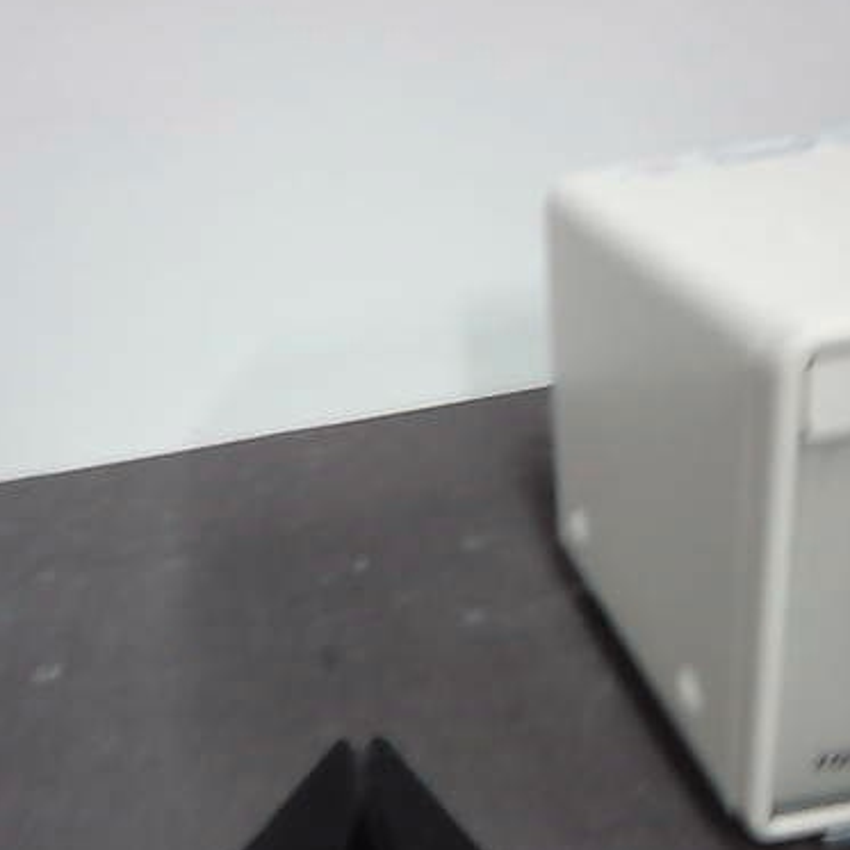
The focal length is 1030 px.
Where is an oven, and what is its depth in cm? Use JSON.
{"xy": [828, 475], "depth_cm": 27.8}
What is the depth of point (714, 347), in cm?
29.3
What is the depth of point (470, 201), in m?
0.697
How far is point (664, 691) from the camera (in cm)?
39.7
